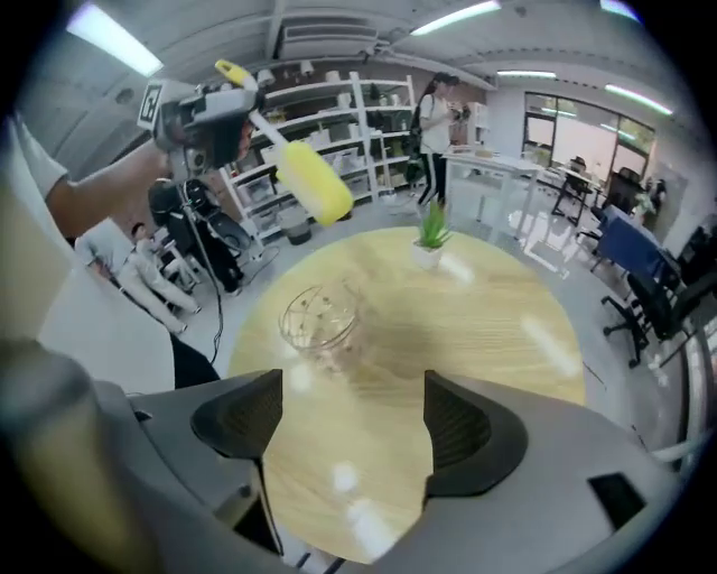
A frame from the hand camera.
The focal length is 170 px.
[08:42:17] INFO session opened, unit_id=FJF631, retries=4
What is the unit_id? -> The unit_id is FJF631.
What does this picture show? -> A fisheye view from a gripper over a round table with a clear container and a small potted plant, in a busy workshop-like room with shelves, chairs and several people.
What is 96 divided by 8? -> It's 12.
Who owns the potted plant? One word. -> Unknown
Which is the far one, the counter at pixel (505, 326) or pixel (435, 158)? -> Comparing the counter at pixel (505, 326) with pixel (435, 158), the object at greater depth is pixel (435, 158).
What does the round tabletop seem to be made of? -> It seems to be made of light-coloured wood.
